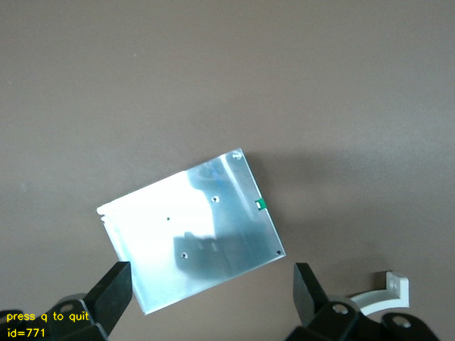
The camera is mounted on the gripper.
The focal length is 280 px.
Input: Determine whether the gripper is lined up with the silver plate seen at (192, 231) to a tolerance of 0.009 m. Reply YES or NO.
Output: NO
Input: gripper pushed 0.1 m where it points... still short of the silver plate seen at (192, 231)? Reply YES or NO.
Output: NO
